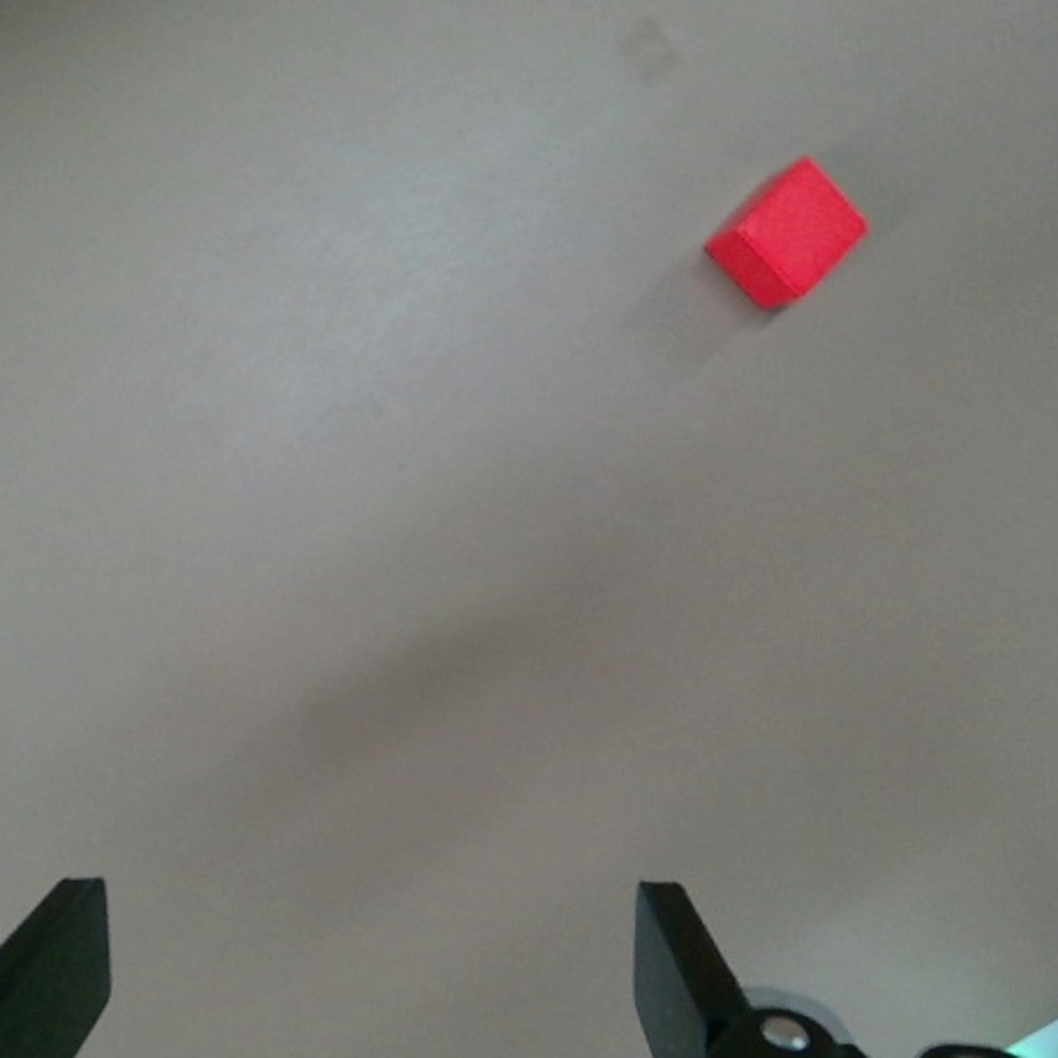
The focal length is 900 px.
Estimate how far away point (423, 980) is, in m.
0.53
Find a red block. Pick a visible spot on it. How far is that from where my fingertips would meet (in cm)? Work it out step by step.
Where the fingertips would meet: pixel (373, 902), depth ≈ 16.4 cm
Red block: pixel (800, 225), depth ≈ 42.9 cm
Ahead = object depth − fingertip depth = 42.9 − 16.4 = 26.5 cm
Right of the fingertips ≈ 18.9 cm
Down from the fingertips ≈ -22.6 cm
Straight-line distance = √(ahead² + right² + down²) = √(26.5² + 18.9² + (-22.6)²) = 39.6 cm
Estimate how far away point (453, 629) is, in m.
0.50
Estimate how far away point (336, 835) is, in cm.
51.1
